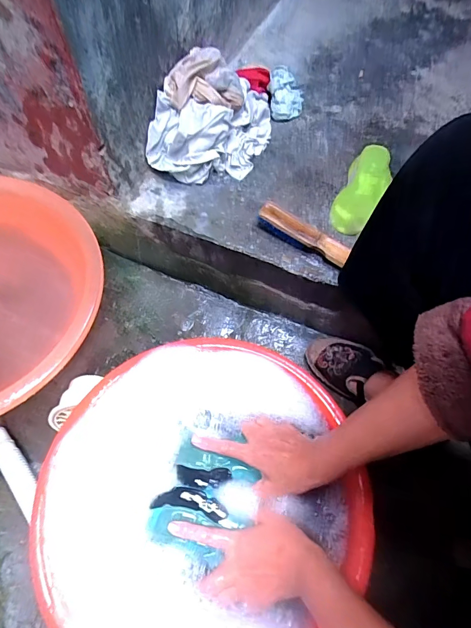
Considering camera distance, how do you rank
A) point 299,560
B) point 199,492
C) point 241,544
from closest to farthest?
point 299,560 < point 241,544 < point 199,492

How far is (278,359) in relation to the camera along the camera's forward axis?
0.55 metres

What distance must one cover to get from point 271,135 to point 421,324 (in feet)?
2.02

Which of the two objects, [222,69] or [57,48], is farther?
[222,69]

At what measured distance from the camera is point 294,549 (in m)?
0.40

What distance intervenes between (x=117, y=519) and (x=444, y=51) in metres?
1.23

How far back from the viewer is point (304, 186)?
720 millimetres

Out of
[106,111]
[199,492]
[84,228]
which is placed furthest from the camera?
[84,228]

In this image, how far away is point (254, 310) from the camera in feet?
2.41

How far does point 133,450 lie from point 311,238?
1.399ft

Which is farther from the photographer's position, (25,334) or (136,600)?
(25,334)

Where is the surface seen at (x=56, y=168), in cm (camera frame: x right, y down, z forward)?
(-32.0, -26.1, 66.4)

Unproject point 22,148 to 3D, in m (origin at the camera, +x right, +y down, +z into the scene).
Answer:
(-0.381, -0.296, 0.664)

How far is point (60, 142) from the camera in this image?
23.81 inches

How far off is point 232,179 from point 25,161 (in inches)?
15.26

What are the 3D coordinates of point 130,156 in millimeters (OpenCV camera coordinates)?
(-189, -285, 669)

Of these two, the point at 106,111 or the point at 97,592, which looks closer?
the point at 97,592

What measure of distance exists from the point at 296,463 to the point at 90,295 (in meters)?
0.41

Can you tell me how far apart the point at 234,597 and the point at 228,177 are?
664 mm

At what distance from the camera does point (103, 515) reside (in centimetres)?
45.6

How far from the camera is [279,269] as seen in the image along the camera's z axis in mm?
634

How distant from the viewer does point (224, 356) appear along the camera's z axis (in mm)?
551

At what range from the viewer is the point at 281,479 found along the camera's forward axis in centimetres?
44.8
